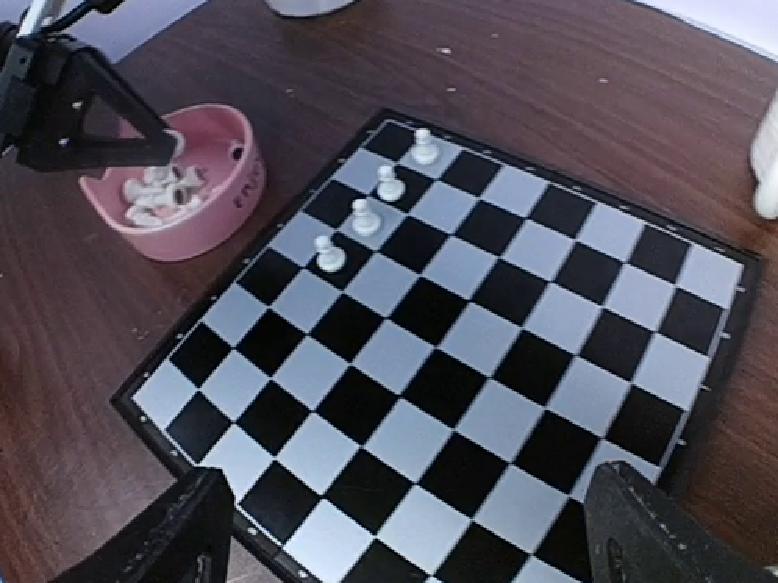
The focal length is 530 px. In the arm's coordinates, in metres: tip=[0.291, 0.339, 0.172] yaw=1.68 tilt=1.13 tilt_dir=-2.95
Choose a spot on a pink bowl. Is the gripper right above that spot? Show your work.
Pink bowl: pixel (214, 127)
Where the gripper would land: (467, 551)
Error right in the picture ~ -0.177 m
Error up in the picture ~ 0.298 m
Picture right, in the arm's axes = (cos(yaw), sin(yaw)) = (cos(1.68), sin(1.68)) = (-0.109, 0.994)
Picture up, in the arm's axes = (-sin(yaw), cos(yaw)) = (-0.994, -0.109)
Move = error right * picture right + error up * picture up = -0.177 * (-0.109, 0.994) + 0.298 * (-0.994, -0.109) = (-0.277, -0.208) m
Goal = tip + move = (0.291, 0.339) + (-0.277, -0.208) = (0.014, 0.131) m
Length of the move = sqrt((-0.277)**2 + (-0.208)**2) = 0.346 m
Lined up (within 0.02 m)? 0.346 >= 0.02, so no
